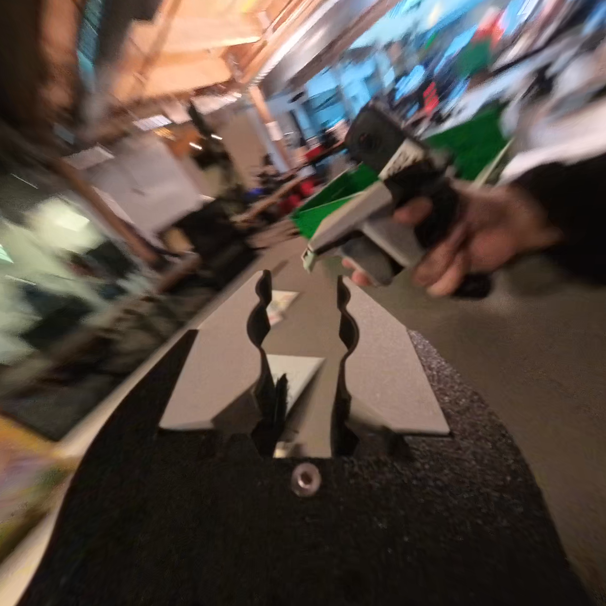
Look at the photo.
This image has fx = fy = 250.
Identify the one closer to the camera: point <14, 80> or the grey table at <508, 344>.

the grey table at <508, 344>

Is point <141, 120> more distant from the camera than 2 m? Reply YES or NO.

YES

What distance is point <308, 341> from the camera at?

0.3 m

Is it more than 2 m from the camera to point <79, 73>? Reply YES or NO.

YES

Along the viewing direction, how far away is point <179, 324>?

2.3 m

